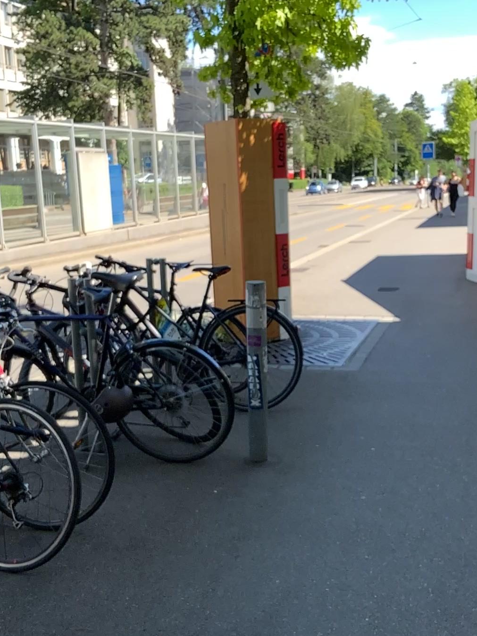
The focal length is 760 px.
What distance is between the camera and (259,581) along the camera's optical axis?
109 inches

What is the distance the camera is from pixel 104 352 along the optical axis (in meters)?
3.92

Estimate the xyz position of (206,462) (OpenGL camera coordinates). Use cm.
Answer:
(-17, -76, -403)

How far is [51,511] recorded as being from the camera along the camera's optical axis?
3477 millimetres

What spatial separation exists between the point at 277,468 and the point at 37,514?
1.19 meters

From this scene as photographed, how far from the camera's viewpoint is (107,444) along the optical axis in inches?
127

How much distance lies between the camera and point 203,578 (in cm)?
282

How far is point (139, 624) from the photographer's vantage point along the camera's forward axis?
8.35ft

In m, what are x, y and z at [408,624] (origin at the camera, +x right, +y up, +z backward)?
(0.55, -0.99, -2.45)

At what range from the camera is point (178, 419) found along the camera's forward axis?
3.97 metres

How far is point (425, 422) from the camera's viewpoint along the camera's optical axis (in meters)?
4.43

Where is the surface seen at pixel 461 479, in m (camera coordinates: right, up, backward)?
(1.06, -0.77, -3.59)

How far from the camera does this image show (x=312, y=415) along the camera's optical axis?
4721 mm
